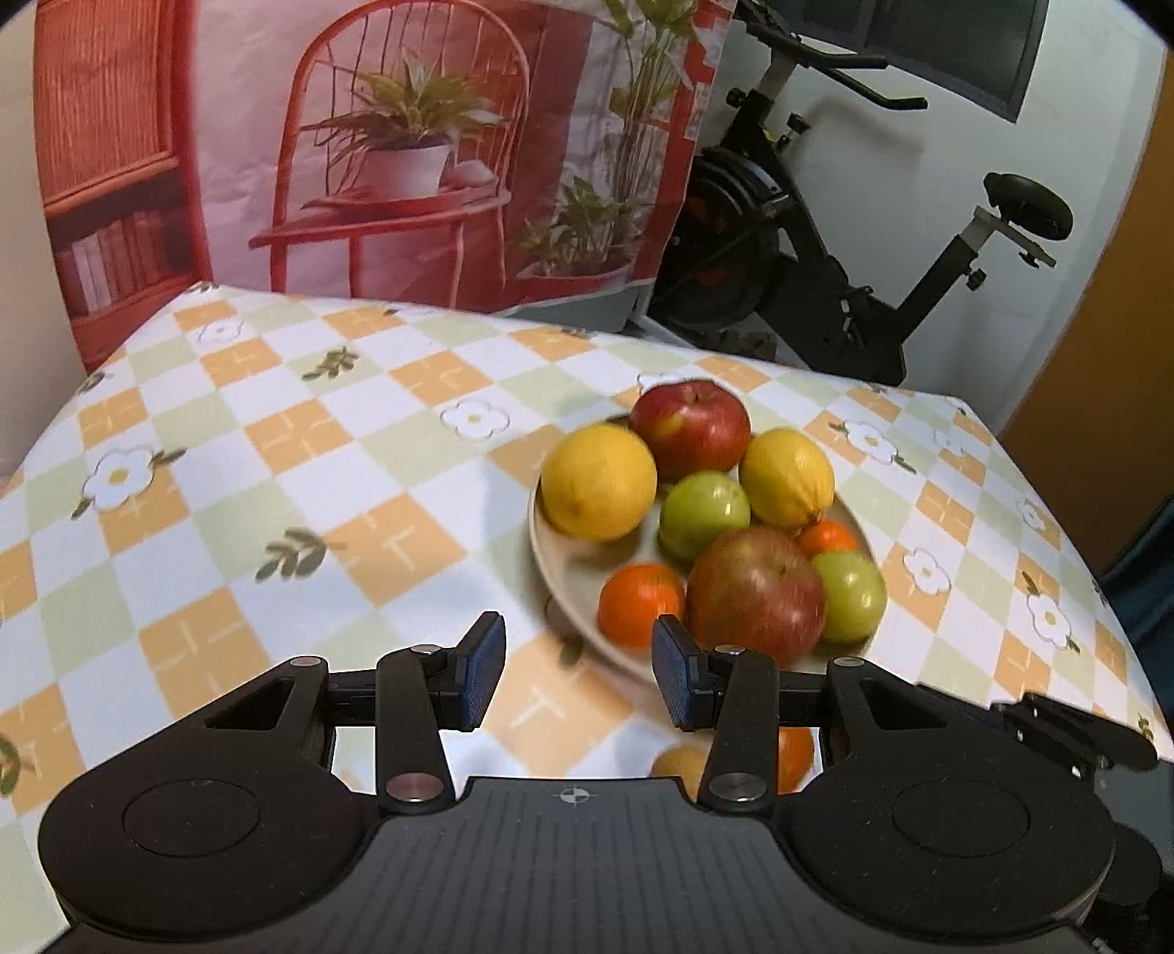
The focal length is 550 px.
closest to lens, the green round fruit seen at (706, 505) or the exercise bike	the green round fruit
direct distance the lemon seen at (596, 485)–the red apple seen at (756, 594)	3.5 in
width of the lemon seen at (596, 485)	2.2 in
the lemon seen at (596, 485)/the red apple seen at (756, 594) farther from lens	the lemon
